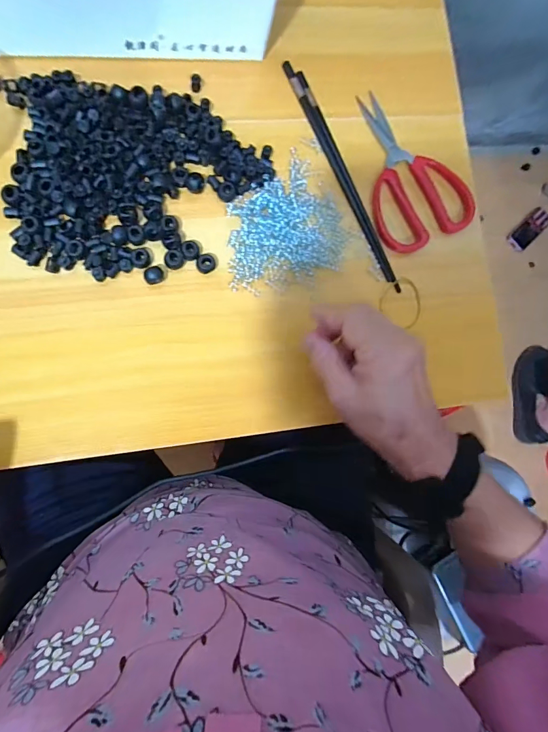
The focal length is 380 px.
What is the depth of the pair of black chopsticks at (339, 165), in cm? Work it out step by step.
Opposite edges: (288, 61), (400, 293)
Actual size parallel to the image plane ~ 25.1 cm
Size in the image = sqrt((400 - 288)**2 + (293 - 61)**2) = 258 px
Distance = focal length * actual size / size in the image = 380 * 25.1 / 258 = 37.0 cm
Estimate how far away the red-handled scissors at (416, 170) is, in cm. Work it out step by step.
Opposite edges: (357, 96), (424, 247)
Actual size parallel to the image plane ~ 16.5 cm
Size in the image = sqrt((424 - 357)**2 + (247 - 96)**2) = 165 px
Distance = focal length * actual size / size in the image = 380 * 16.5 / 165 = 38.0 cm
